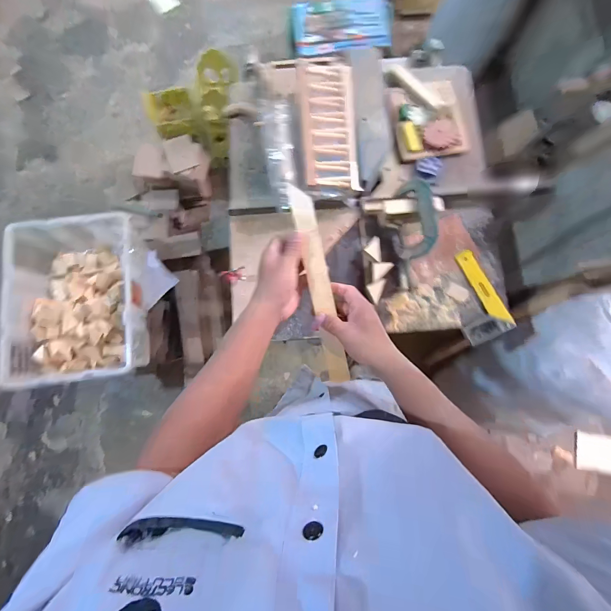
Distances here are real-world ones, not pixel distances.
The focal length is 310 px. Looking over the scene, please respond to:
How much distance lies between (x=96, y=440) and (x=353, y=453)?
5.073ft

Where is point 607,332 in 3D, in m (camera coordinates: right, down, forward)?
(0.672, 0.059, 0.689)

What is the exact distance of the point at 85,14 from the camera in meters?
1.50

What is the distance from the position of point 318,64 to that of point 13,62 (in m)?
1.79

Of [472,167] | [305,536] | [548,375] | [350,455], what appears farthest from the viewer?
[548,375]

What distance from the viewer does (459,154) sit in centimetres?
74.9

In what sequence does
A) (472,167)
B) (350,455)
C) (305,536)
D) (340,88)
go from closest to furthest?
(305,536)
(350,455)
(340,88)
(472,167)

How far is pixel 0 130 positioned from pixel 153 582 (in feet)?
6.96

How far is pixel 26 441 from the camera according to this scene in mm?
1385

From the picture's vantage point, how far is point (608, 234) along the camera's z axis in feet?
2.22

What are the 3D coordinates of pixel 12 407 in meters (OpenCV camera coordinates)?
(-1.306, 0.456, 1.380)

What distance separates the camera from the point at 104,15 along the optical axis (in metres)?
1.54

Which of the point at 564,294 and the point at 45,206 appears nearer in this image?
the point at 564,294

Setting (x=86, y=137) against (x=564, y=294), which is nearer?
(x=564, y=294)

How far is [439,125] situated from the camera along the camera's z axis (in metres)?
0.79

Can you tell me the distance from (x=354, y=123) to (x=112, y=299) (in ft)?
2.79

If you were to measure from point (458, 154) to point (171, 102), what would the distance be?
1.21m

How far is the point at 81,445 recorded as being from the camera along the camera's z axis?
1.38m

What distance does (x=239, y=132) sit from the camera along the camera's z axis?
29.21 inches

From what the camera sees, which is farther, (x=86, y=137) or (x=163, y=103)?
(x=86, y=137)

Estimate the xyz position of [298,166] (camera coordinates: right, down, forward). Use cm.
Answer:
(-1.4, -29.5, 65.7)

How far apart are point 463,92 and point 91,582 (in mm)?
1046

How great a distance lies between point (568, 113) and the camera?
83.5cm
